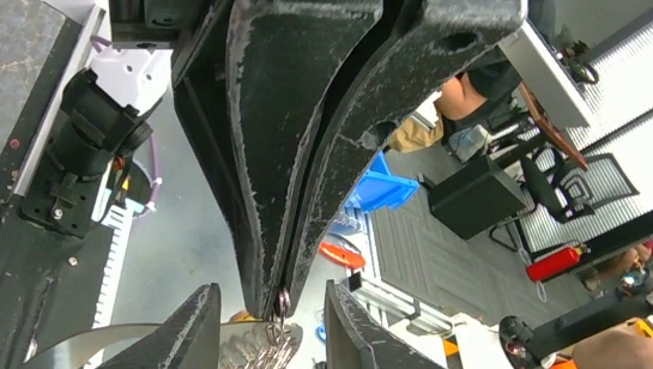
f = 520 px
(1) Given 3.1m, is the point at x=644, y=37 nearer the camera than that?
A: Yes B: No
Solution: B
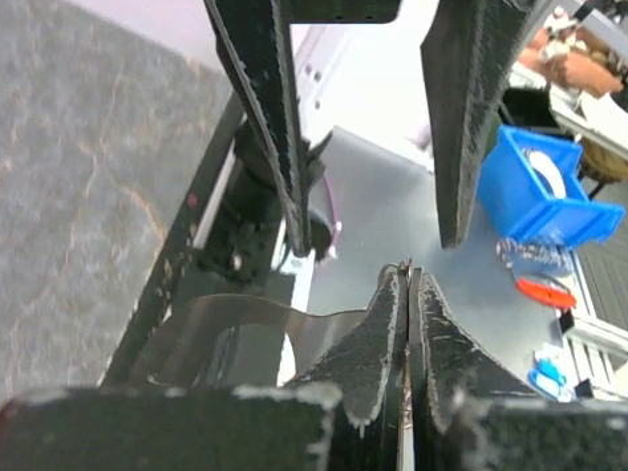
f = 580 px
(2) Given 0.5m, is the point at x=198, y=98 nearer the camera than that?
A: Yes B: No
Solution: B
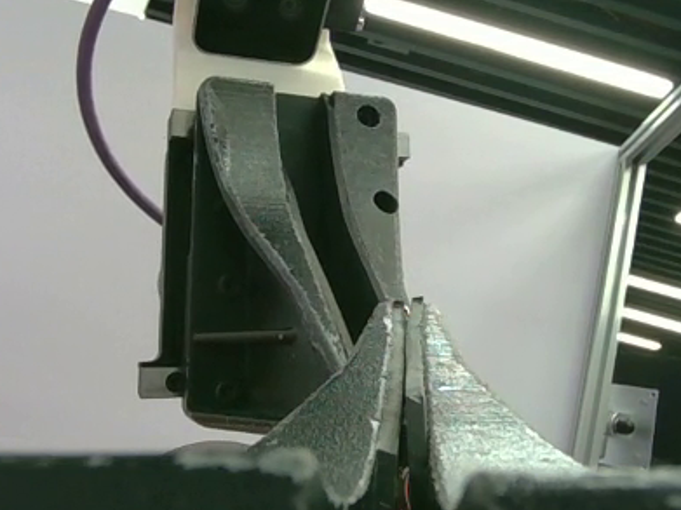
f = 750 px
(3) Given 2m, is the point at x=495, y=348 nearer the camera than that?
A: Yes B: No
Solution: A
